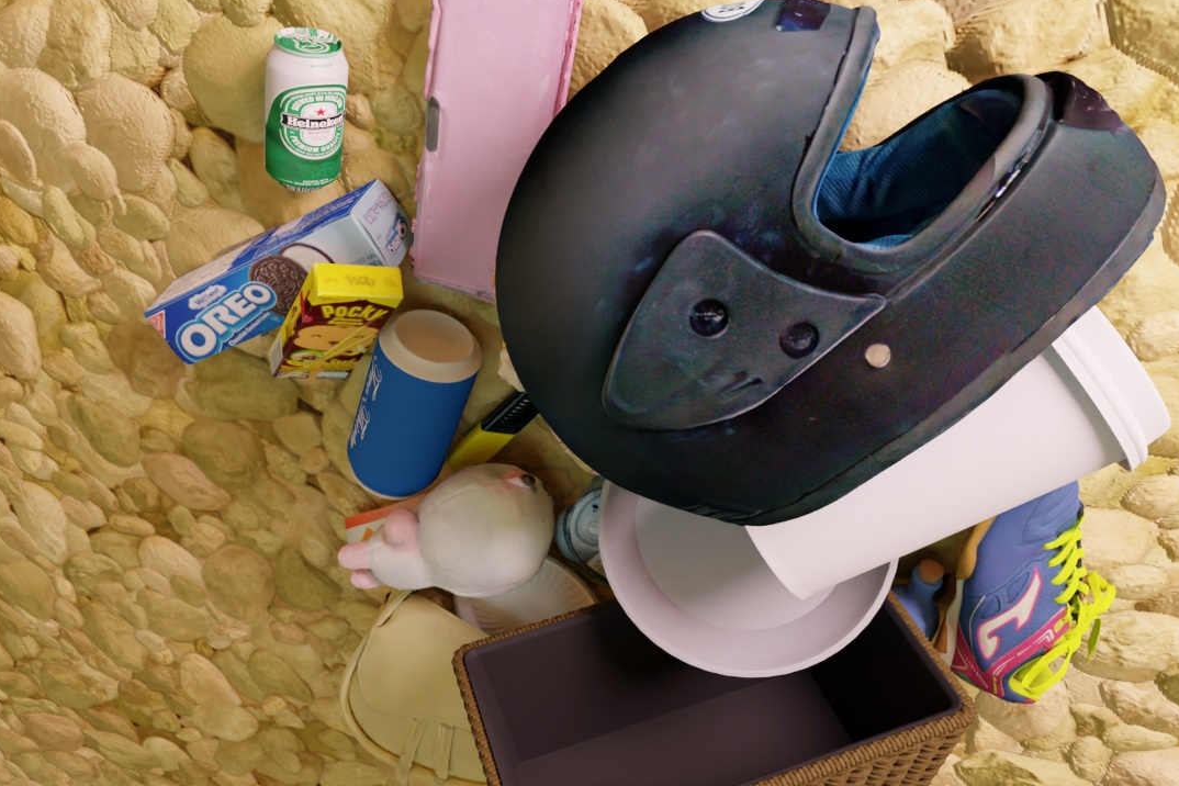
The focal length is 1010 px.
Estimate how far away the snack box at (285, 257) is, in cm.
76.3
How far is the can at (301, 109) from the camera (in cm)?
67.7
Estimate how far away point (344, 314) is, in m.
0.72
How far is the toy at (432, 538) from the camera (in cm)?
82.0
